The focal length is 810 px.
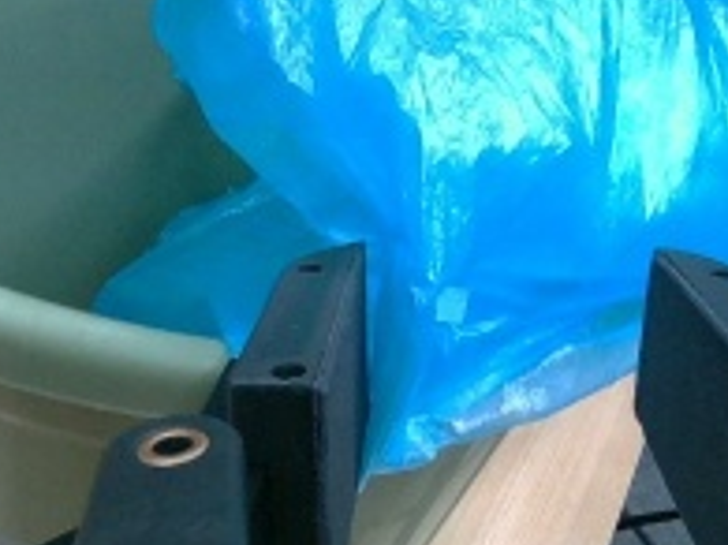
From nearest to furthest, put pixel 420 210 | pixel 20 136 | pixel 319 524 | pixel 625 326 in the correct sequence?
pixel 319 524
pixel 420 210
pixel 625 326
pixel 20 136

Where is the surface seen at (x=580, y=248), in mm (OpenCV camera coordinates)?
(35, -4, 128)

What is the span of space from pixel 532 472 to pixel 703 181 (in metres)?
0.259

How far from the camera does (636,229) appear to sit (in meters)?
0.134

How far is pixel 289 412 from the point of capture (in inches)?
2.96

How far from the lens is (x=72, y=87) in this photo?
276 millimetres

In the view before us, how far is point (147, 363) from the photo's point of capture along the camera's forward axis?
114 millimetres

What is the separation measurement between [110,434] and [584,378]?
0.257 feet

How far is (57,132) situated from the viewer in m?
0.278

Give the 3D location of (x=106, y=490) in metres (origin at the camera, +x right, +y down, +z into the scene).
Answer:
(-0.020, 0.017, 0.066)

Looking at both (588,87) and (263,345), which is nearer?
(263,345)

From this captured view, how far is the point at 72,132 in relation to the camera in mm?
281

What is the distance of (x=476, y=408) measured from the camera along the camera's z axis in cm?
11.6

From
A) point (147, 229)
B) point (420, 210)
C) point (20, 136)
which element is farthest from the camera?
point (147, 229)

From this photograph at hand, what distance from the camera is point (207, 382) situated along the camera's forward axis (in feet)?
0.355

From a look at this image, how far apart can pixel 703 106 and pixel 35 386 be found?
0.126 m

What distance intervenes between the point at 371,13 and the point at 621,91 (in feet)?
0.167

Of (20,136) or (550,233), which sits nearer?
(550,233)

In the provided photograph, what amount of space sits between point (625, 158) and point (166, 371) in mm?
83

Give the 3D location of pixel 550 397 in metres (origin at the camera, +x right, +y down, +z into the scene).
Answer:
(0.030, 0.020, 0.129)

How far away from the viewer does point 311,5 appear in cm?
12.5

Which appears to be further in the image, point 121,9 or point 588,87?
point 121,9
